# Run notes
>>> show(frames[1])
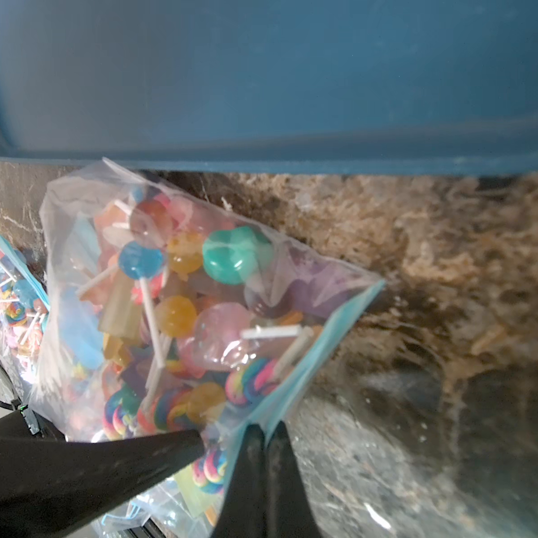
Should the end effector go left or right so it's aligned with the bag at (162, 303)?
left

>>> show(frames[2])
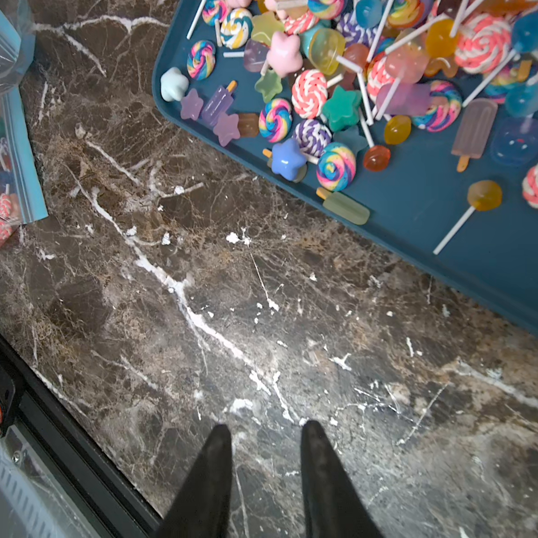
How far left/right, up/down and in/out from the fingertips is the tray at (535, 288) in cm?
right: 13.5, up: 1.1 and forward: 7.0

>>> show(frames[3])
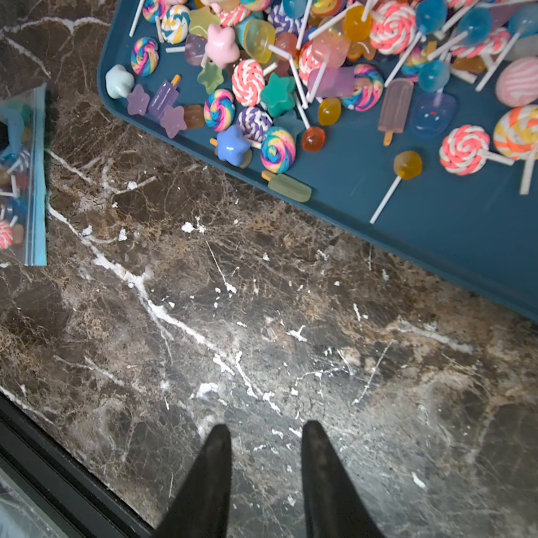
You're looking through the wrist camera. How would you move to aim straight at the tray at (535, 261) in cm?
right: 14.1 and up: 2.0

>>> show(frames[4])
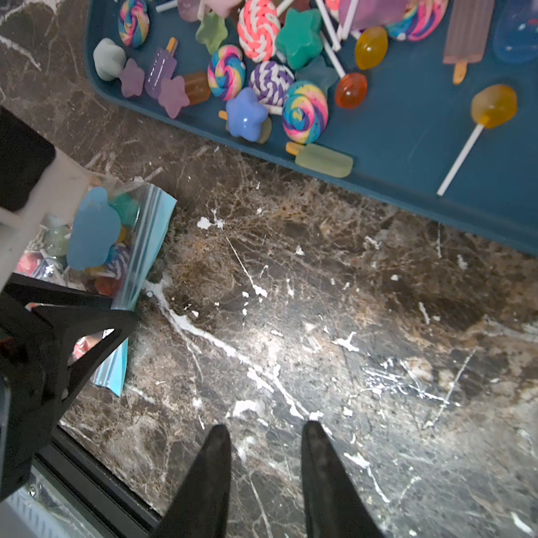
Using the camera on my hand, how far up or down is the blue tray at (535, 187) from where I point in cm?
up: 6.0

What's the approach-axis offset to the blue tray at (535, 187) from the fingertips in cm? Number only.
6.1

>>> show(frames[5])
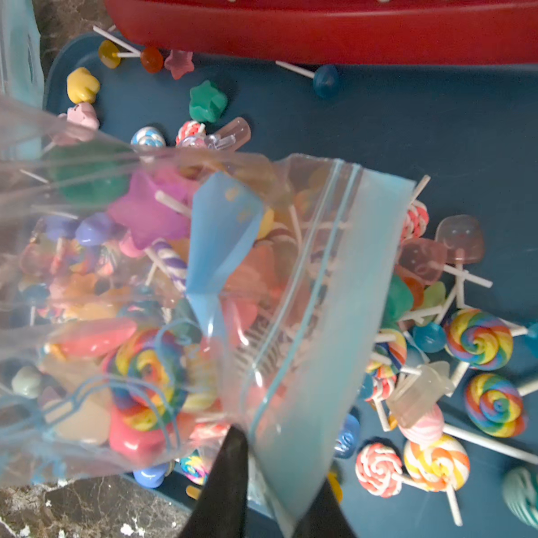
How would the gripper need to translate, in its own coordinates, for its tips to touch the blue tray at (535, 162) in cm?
right: 12.7, up: 6.5 and forward: 8.7

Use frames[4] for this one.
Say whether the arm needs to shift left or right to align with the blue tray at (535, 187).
right

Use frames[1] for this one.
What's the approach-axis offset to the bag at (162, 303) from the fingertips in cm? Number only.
2.9

